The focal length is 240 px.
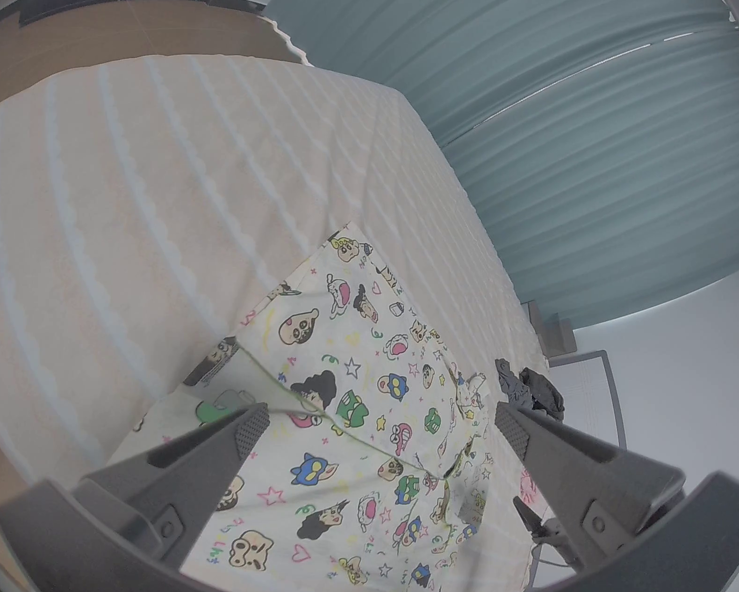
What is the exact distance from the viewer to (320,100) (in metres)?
0.44

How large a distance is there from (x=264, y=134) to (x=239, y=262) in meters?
0.22

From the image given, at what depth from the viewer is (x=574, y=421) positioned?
41.19 inches

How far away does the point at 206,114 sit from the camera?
0.800 ft

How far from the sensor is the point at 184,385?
169 mm

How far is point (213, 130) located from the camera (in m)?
0.25

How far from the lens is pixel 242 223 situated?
0.835 ft

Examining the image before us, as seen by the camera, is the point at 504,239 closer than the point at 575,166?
No

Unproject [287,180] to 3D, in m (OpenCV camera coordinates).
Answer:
(-0.120, -0.164, 0.318)

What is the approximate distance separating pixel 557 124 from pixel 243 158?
149.1 cm

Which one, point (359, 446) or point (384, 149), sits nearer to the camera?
point (359, 446)

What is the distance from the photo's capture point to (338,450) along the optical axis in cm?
24.8

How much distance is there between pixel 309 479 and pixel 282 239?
276 mm

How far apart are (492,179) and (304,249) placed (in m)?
1.37

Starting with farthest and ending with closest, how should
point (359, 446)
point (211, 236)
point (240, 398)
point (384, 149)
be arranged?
point (384, 149), point (359, 446), point (211, 236), point (240, 398)

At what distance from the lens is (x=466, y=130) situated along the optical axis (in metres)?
1.12

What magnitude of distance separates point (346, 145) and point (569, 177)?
1342mm

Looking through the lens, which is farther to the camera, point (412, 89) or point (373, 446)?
point (412, 89)

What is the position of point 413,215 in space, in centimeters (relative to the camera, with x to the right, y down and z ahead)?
(10.9, -19.8, 57.3)

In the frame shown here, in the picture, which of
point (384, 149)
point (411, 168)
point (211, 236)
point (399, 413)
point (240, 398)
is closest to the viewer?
point (240, 398)

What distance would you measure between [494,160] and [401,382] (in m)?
1.37

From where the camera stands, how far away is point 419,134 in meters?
0.86

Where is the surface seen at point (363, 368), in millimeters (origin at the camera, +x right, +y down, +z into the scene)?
(-8, 96, 313)
